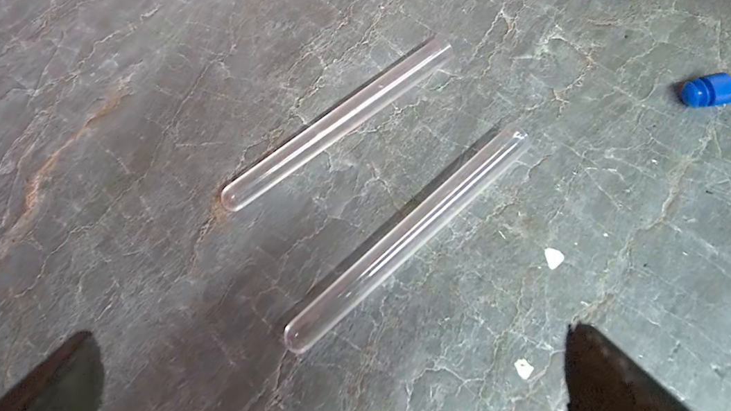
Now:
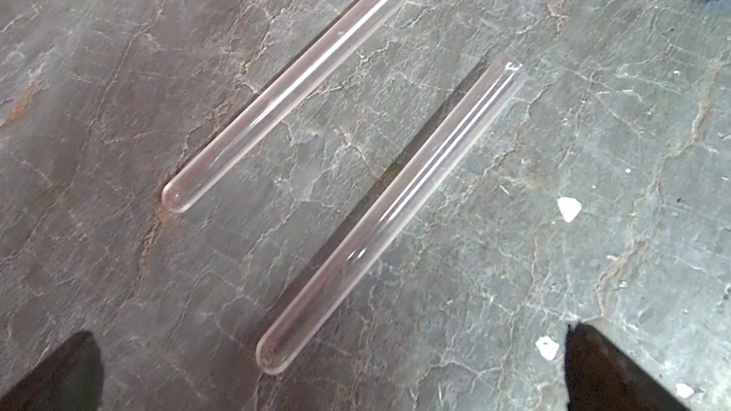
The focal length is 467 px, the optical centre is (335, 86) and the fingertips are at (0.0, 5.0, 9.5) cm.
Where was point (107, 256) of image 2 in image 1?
[167, 238]
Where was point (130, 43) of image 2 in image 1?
[206, 67]
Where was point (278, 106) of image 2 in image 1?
[323, 138]
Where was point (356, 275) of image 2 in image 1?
[372, 285]
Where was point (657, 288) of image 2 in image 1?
[619, 334]
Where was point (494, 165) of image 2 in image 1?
[496, 213]
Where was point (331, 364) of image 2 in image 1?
[344, 355]
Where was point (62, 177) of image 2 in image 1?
[138, 168]
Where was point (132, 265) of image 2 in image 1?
[188, 248]
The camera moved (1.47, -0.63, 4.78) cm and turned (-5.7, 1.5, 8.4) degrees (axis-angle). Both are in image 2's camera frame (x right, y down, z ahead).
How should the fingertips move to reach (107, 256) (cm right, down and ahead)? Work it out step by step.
In image 1: (167, 238)
Lens distortion: small
Without the rotation = (167, 238) rotated by (5.7, -1.5, -8.4) degrees = (179, 212)
Disparity in x = 179 - 107 = 72 px
Pixels from centre = 179 - 335 = -156 px
Depth = (focal length * move right - pixels from centre * move ahead) / disparity = (467 * 1.47 - (-156) * 4.78) / 72 = (686.49 - (-745.68)) / 72 = 1432.17 / 72 = 19.9 cm
Right of the camera ≈ -9.7 cm
Down from the camera ≈ 6.8 cm
From the fingertips = (right, down, depth) - fingertips = (-9.7, 6.8, 19.9) - (0.0, 5.0, 9.5) = (-9.7, 1.8, 10.4) cm
Between the fingers? no
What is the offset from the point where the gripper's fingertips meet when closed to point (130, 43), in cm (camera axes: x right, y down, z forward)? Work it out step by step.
In image 1: (206, 67)
Lens distortion: small
Without the rotation = (206, 67) rotated by (5.7, -1.5, -8.4) degrees = (187, 40)
Disparity in x = 187 - 130 = 57 px
Pixels from centre = 187 - 335 = -148 px
Depth = (focal length * move right - pixels from centre * move ahead) / disparity = (467 * 1.47 - (-148) * 4.78) / 57 = (686.49 - (-707.44)) / 57 = 1393.93 / 57 = 24.5 cm
Right of the camera = (x - centre x) * depth / focal length = (130 - 335) * 24.5 / 467 = -10.8 cm
Down from the camera = (y - centre y) * depth / focal length = (43 - 86) * 24.5 / 467 = -2.3 cm
From the fingertips = (right, down, depth) - fingertips = (-10.8, -2.3, 24.5) - (0.0, 5.0, 9.5) = (-10.8, -7.3, 15.0) cm
Between the fingers? no
